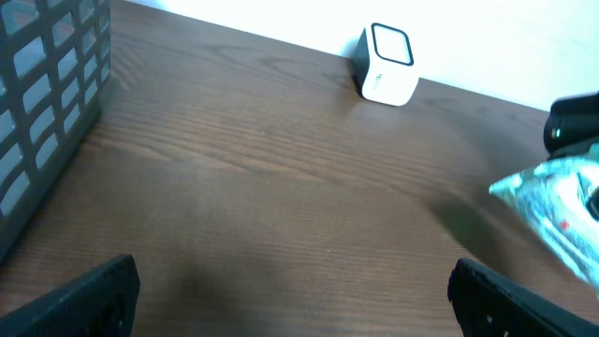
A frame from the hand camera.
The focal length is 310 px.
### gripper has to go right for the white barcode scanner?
yes

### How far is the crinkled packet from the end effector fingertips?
around 9.3 in

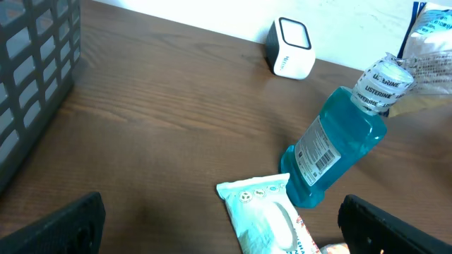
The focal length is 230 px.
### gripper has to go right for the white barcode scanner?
yes

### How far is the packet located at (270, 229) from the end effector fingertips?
around 5.1 in

